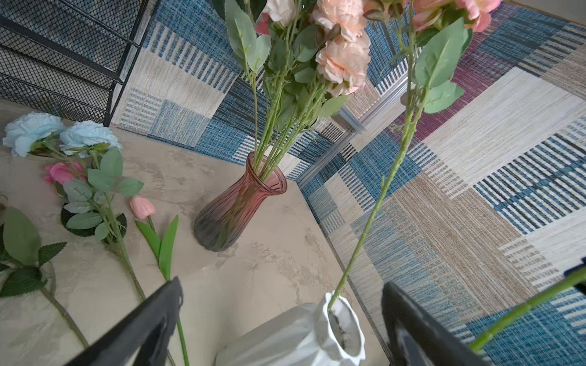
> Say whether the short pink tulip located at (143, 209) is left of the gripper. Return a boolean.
true
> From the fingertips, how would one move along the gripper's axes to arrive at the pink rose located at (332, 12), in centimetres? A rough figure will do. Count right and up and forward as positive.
6, 14, 25
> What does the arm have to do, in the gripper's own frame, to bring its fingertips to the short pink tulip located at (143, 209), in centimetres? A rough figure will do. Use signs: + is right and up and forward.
-26, -13, 25
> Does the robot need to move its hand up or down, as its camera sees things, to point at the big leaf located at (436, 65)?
up
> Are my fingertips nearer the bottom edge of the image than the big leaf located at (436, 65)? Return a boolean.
true
